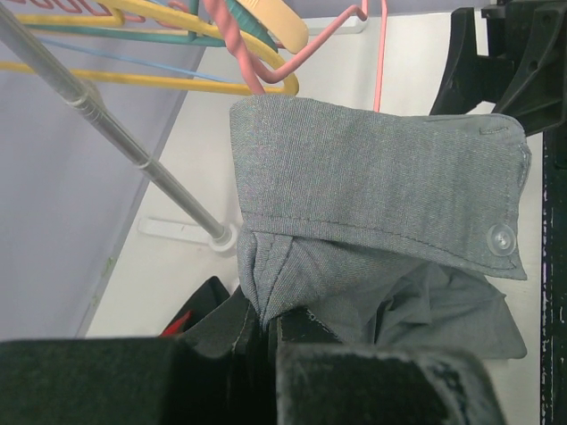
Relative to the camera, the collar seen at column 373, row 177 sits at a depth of 10 cm.
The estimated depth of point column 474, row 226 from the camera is 11 cm.
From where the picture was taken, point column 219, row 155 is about 71 cm away.
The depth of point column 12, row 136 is 52 cm.
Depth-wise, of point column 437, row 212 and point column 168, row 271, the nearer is point column 437, row 212.
